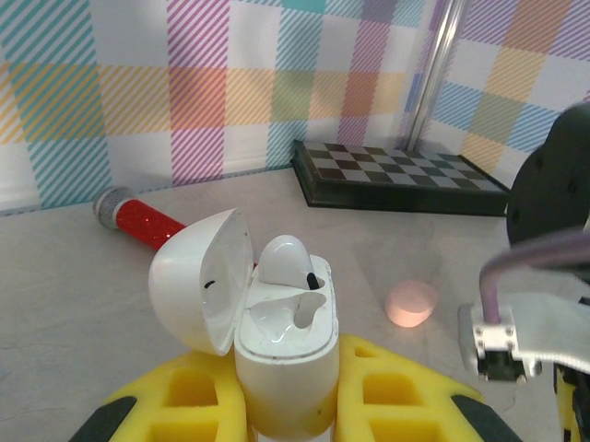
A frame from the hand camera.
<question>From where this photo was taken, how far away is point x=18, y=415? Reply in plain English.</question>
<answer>From the look of it, point x=18, y=415 is 24 cm from the camera.</answer>
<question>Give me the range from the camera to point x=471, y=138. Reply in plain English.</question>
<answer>The depth of point x=471, y=138 is 80 cm.</answer>
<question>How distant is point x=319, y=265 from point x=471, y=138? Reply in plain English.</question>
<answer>The distance separating point x=471, y=138 and point x=319, y=265 is roughly 84 cm.</answer>
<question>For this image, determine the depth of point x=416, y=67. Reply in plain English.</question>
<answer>Seen from the camera, point x=416, y=67 lies at a depth of 80 cm.</answer>
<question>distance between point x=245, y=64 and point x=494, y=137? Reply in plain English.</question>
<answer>A straight line from point x=245, y=64 to point x=494, y=137 would be 55 cm long.</answer>
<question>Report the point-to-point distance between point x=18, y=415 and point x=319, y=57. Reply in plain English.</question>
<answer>Point x=319, y=57 lies at a distance from point x=18, y=415 of about 61 cm.</answer>
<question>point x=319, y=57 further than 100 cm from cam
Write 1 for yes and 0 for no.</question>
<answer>0</answer>
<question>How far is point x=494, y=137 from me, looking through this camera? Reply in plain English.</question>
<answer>In this image, the depth of point x=494, y=137 is roughly 76 cm.</answer>
